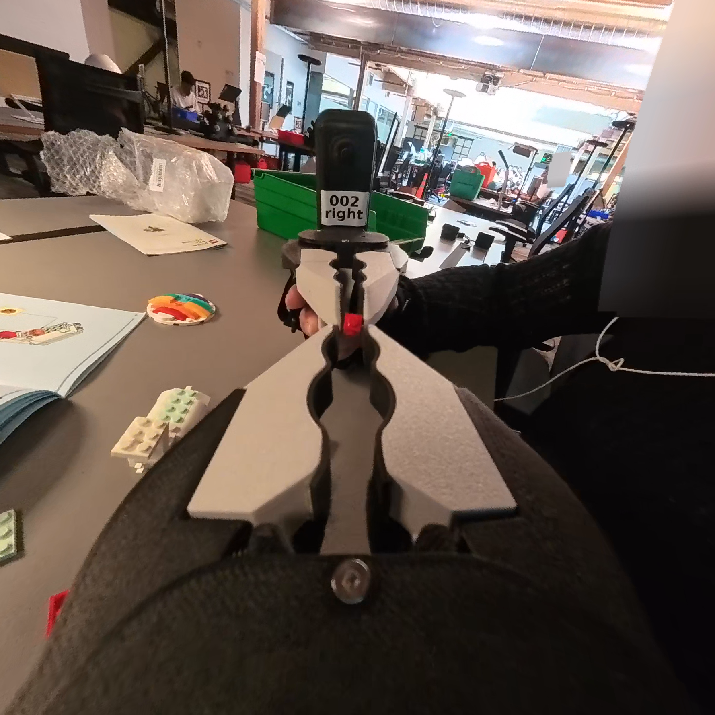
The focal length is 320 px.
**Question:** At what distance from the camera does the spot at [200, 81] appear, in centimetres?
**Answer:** 455.7

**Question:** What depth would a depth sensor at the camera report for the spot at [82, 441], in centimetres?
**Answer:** 19.8

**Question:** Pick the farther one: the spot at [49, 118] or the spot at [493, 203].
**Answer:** spot at [493, 203]

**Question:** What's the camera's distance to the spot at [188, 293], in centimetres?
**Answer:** 37.9

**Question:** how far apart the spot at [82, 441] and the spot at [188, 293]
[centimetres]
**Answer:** 22.3

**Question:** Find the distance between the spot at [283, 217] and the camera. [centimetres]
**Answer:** 60.6

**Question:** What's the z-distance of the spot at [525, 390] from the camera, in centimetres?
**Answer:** 101.1

